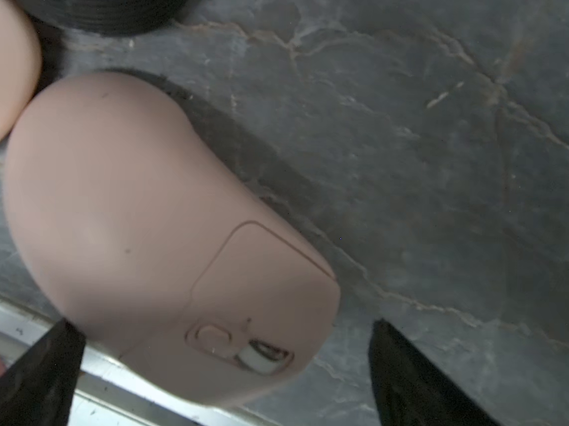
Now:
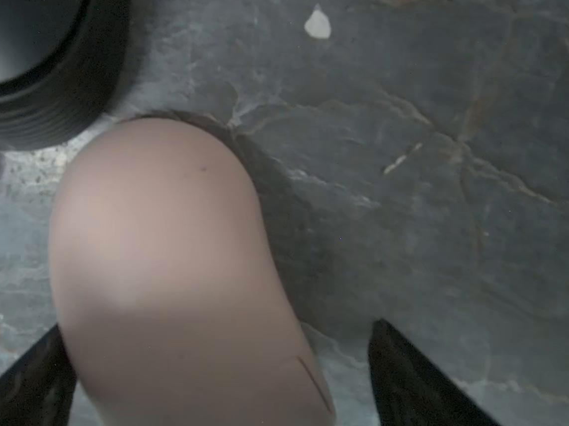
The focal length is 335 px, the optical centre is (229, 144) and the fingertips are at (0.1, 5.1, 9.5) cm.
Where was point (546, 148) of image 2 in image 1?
out of view
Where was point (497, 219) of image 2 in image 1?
[524, 163]
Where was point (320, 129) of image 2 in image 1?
[373, 58]
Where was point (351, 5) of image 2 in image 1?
out of view
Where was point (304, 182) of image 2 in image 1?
[352, 109]
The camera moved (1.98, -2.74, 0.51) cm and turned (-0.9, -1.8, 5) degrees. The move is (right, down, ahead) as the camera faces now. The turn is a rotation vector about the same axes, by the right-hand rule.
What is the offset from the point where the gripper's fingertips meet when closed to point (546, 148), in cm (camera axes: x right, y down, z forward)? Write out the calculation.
Same point in image 1: out of view, so can't triangulate
Depth: about 10.4 cm
Right of the camera = (x - centre x) * depth / focal length = (546 - 229) * 10.4 / 335 = 9.8 cm
Down from the camera = (y - centre y) * depth / focal length = (148 - 144) * 10.4 / 335 = 0.1 cm
Offset = (right, down, depth) - fingertips = (9.8, 0.1, 10.4) - (0.1, 5.1, 9.5) = (9.7, -5.0, 0.9) cm
Between the fingers? no
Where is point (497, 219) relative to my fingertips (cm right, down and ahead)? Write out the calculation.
Same point in image 1: (524, 163)
Lens distortion: small
Corrected for the turn = (524, 163) rotated by (0.9, 1.8, -5) degrees = (543, 131)
Parallax in y = 131 - 219 = -88 px
Pixels from centre = 131 - 144 = -13 px
Depth = (focal length * move down - pixels from centre * move ahead) / parallax = (335 * (-2.74) - (-13) * 0.51) / (-88) = (-917.9 - (-6.63)) / (-88) = -911.27 / (-88) = 10.4 cm
Right of the camera: about 8.4 cm
Down from the camera: about 2.2 cm
Offset = (right, down, depth) - fingertips = (8.4, 2.2, 10.4) - (0.1, 5.1, 9.5) = (8.3, -2.9, 0.9) cm
Between the fingers? no
